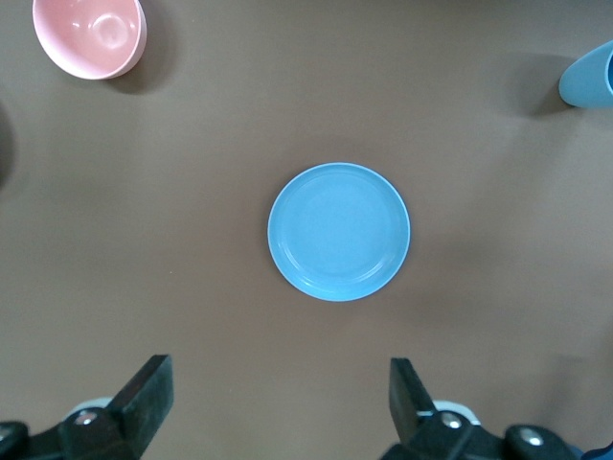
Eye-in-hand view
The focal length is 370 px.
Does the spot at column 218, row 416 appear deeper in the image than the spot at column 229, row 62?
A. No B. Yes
B
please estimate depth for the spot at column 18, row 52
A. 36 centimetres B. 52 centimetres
B
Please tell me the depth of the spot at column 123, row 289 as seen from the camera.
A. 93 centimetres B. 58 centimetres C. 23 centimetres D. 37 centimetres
B
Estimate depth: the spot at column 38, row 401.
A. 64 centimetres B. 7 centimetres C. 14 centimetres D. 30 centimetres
A
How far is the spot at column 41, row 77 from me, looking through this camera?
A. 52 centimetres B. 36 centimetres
A
